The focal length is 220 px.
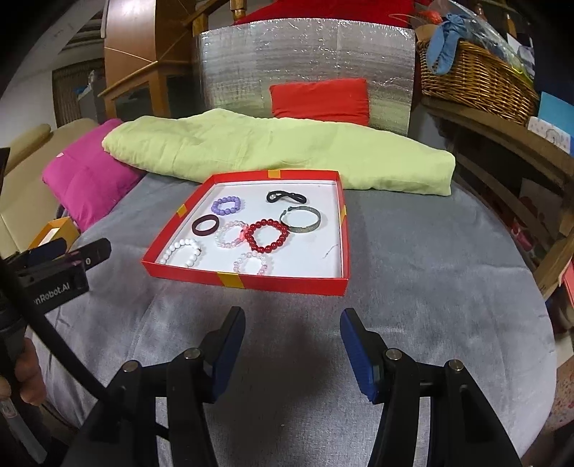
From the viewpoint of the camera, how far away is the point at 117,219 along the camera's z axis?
1.266 feet

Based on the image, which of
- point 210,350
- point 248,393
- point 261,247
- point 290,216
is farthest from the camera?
point 290,216

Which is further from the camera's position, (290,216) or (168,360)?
(290,216)

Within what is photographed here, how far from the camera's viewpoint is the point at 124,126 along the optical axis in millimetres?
407

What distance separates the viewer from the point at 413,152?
0.387 metres

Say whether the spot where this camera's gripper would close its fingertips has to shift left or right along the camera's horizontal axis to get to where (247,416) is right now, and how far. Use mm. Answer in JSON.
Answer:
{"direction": "left", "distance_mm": 38}

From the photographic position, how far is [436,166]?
1.209 ft

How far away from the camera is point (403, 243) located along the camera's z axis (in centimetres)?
30.0

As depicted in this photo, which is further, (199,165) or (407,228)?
(199,165)

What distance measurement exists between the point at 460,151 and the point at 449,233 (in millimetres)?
786

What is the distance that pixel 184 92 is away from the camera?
2.505ft

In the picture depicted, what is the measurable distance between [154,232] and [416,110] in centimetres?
109.9

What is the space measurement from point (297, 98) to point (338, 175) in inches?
24.18

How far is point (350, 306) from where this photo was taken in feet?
0.735

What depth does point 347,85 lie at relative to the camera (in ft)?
2.250

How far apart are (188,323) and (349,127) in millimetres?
533

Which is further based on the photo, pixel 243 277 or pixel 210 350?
pixel 243 277

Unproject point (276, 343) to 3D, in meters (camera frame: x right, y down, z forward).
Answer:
(-0.014, 0.086, 0.198)

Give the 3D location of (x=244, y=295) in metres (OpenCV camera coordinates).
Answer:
(-0.052, 0.048, 0.241)

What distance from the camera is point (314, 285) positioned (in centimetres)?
22.6

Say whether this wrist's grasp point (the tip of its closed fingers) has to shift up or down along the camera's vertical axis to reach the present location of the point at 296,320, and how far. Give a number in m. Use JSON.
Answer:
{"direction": "down", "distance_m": 0.032}

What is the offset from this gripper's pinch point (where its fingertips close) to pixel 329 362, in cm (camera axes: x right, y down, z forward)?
(3.4, 6.2, 5.2)

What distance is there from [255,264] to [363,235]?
0.529 feet

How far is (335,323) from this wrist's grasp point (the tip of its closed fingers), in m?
0.099

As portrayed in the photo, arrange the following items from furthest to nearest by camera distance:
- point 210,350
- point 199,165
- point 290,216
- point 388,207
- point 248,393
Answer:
point 199,165 > point 388,207 > point 290,216 > point 248,393 > point 210,350

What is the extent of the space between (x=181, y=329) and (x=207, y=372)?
169 millimetres

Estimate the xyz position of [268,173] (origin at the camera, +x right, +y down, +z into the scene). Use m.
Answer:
(-0.044, -0.159, 0.421)
